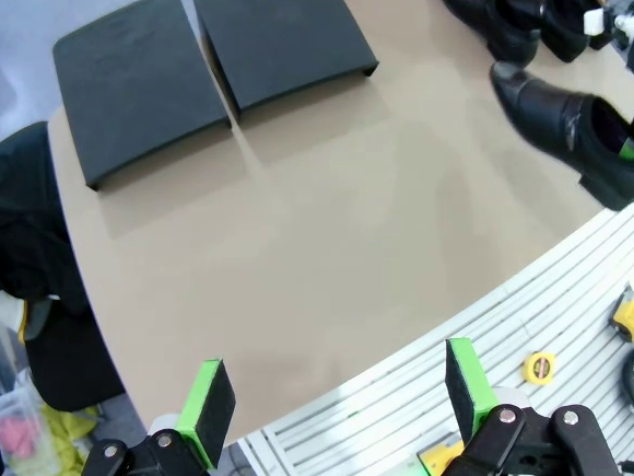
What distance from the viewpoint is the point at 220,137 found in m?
0.56

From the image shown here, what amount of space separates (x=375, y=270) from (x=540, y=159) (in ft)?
1.16

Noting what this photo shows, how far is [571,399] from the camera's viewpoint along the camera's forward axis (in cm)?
61.2

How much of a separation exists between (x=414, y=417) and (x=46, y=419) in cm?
128.7

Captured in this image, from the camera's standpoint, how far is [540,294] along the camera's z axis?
667 mm

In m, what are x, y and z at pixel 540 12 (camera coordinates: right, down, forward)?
(0.447, -0.460, 0.624)

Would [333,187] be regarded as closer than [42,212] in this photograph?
Yes

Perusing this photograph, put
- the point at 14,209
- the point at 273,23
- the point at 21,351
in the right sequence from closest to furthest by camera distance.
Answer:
the point at 273,23 < the point at 14,209 < the point at 21,351

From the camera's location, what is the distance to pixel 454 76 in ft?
2.04

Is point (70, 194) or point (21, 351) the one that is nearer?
point (70, 194)

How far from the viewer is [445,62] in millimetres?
629

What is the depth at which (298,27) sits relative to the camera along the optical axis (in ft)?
1.72

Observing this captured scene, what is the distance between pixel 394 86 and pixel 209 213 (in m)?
0.35

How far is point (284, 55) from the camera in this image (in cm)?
52.0

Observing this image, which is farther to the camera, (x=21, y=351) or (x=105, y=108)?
(x=21, y=351)

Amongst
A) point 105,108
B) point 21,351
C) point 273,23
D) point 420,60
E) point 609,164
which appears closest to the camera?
point 609,164

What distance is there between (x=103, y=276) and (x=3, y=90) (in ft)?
6.47

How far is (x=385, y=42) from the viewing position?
2.073 feet

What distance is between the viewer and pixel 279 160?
0.56 m

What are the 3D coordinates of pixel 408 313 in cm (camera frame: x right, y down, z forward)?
(11.9, 9.9, 50.7)

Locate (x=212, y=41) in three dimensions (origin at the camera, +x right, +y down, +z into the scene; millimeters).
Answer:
(-149, -278, 503)

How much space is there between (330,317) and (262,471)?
299 millimetres

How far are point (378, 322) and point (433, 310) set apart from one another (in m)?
0.08
